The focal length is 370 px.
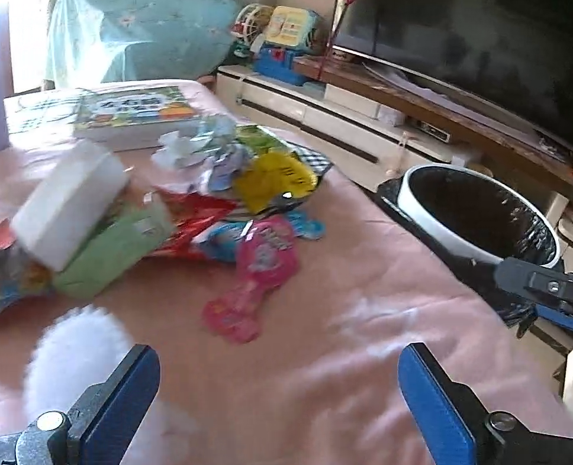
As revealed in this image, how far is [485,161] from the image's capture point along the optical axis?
3.797ft

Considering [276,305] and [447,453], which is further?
[276,305]

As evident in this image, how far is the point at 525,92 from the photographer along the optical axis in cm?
99.1

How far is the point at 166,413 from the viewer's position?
16.7 cm

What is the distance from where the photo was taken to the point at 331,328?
23.5 centimetres

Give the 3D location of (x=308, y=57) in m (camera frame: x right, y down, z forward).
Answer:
(0.093, -0.732, 1.400)

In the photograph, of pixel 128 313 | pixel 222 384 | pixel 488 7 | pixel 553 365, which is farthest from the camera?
pixel 488 7

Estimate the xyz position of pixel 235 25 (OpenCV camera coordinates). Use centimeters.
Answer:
(-23.9, -102.1, 157.9)

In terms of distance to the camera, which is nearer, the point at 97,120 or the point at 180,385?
the point at 180,385

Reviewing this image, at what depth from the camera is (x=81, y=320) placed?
137 millimetres

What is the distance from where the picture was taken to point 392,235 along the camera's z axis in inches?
12.51

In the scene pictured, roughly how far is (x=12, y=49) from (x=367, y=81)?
222.4cm

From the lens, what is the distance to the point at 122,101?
1.526 ft

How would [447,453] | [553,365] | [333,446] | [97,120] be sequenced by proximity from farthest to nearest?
[553,365] > [97,120] > [333,446] > [447,453]

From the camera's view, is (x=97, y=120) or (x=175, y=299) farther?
(x=97, y=120)

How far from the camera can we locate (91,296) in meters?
0.217

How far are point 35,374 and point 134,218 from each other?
4.55 inches

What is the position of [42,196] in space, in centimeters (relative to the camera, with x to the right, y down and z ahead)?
(-15.4, -2.5, 19.5)

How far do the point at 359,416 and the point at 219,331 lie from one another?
9.9cm

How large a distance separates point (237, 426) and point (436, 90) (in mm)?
1365

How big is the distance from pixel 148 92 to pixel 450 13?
1141mm

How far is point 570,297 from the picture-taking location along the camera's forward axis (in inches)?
5.13

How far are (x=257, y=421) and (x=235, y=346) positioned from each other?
5.2 cm
